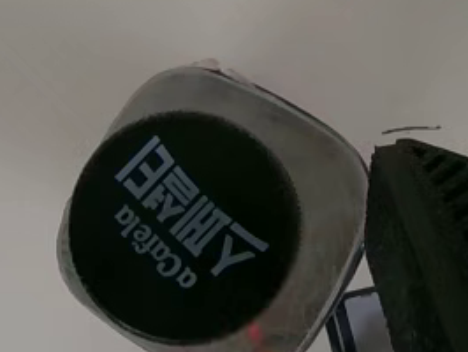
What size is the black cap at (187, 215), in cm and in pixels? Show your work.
Actual size ≈ 3.7 cm
Edges: (136, 331), (228, 123)
Apparent size = √((228 − 136)² + (331 − 123)²) = 227 px
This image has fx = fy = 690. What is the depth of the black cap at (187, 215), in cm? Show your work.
Depth = focal length × actual size ÷ apparent size = 690 × 3.7 ÷ 227 = 11.2 cm
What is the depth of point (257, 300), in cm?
11.0
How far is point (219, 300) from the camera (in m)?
0.11
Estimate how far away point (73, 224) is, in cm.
11.5
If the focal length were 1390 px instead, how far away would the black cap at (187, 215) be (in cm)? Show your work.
Depth = focal length × actual size ÷ apparent size = 1390 × 3.7 ÷ 227 = 22.7 cm
